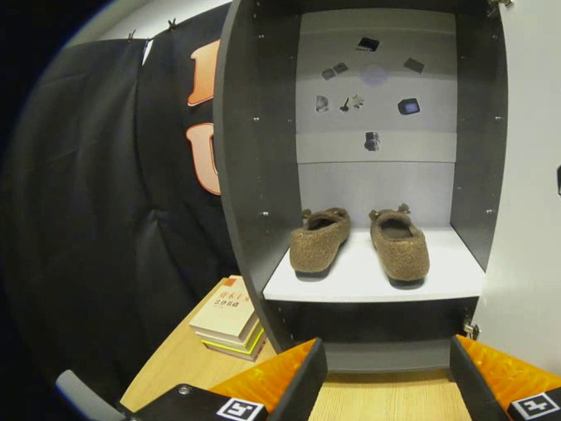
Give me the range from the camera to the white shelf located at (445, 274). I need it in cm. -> Roughly 32.9 centimeters.
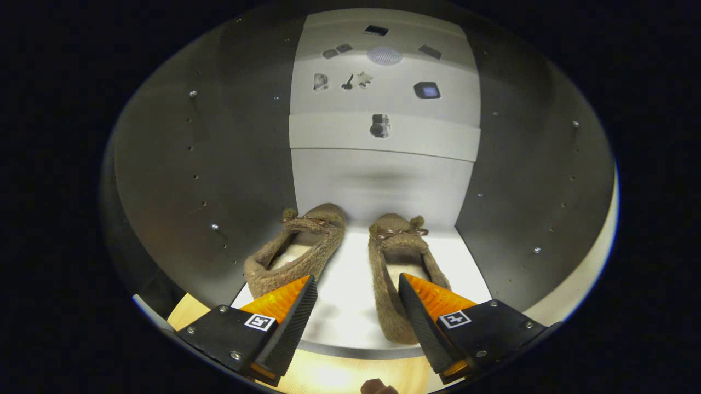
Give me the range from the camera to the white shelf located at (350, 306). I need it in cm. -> Roughly 17.6 centimeters.
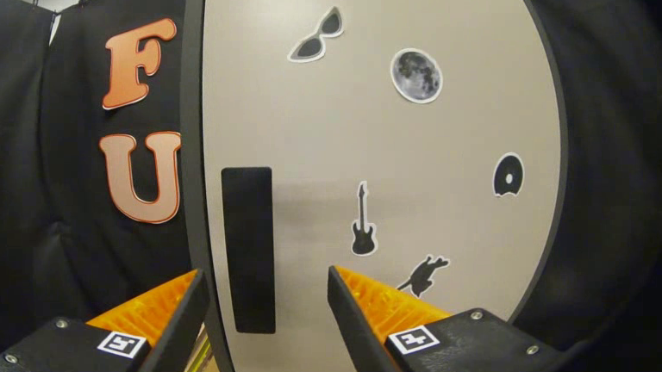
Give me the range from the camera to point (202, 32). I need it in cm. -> Roughly 15.5 centimeters.
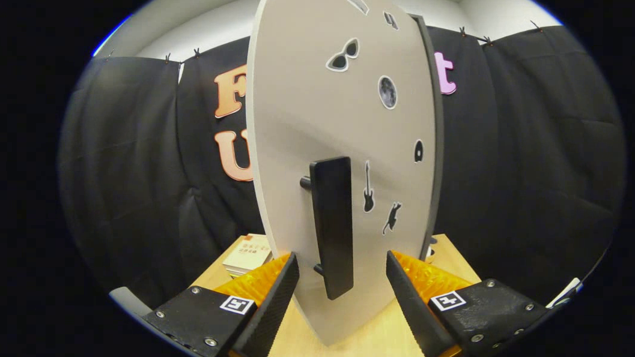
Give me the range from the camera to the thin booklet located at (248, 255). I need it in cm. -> Roughly 65.1 centimeters.
